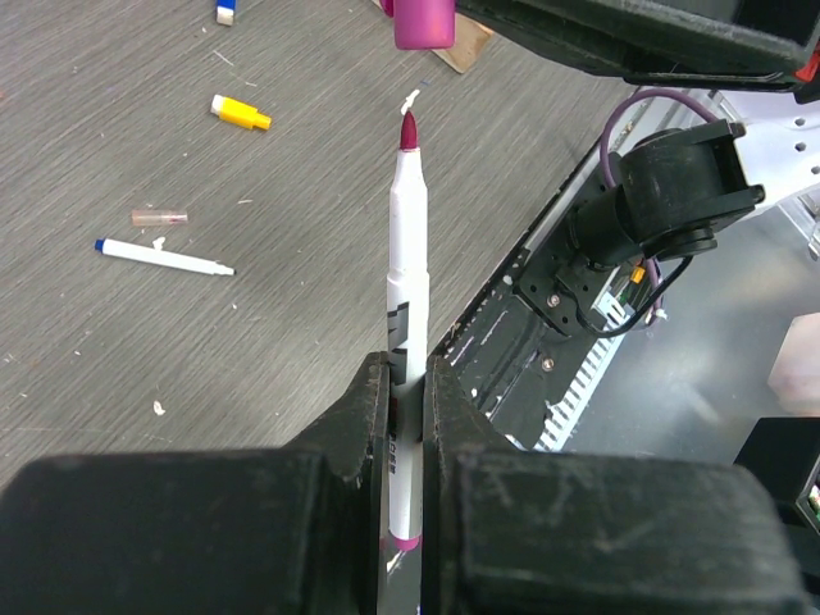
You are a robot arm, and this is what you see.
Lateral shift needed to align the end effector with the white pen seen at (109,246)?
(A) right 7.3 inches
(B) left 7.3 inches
(B) left 7.3 inches

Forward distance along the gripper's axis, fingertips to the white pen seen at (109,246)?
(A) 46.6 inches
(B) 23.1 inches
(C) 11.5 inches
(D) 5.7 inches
(D) 5.7 inches

